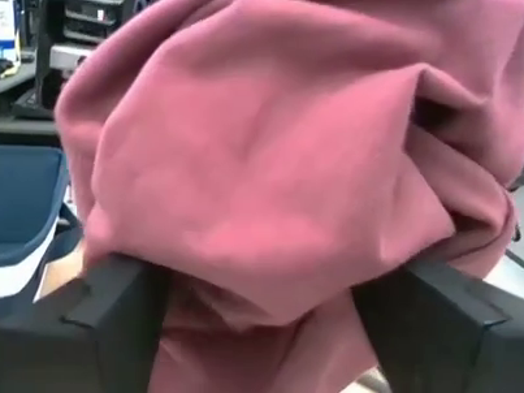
The lateral move that lines the hand up with the maroon cloth near (250, 276) is 0.004 m left.
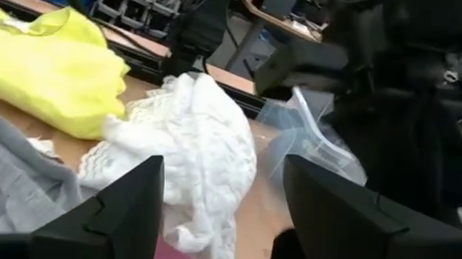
The lateral move that lines the hand up with the grey cloth near (14, 182) is 0.171 m left.
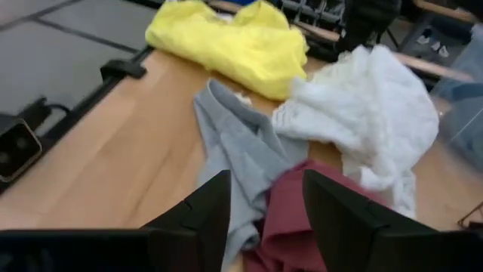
The lateral move that lines the hand up with the maroon near (297, 219) is 0.034 m right.
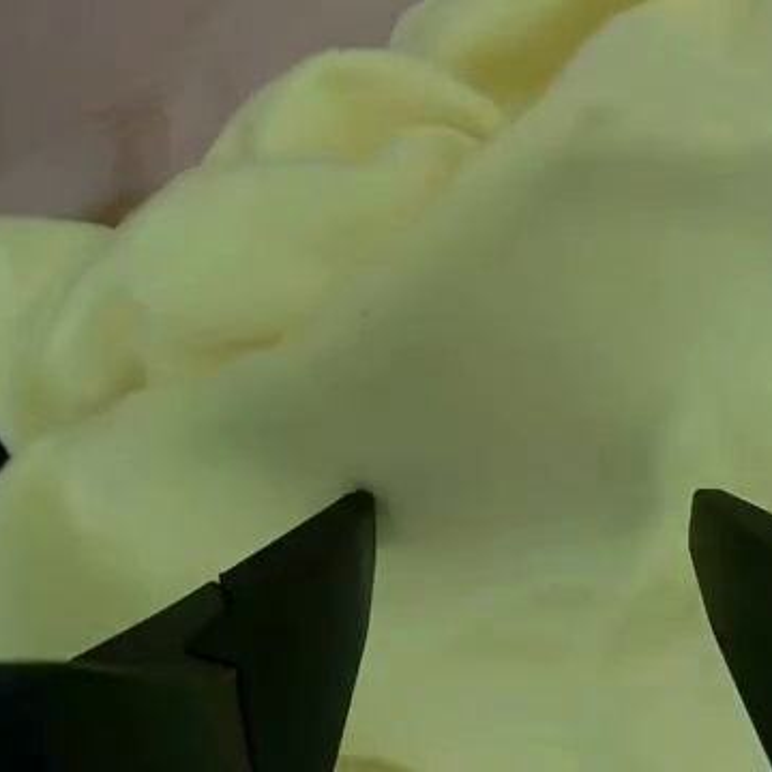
The lateral move that lines the hand up with the large yellow cloth near (588, 322) is 0.013 m right.
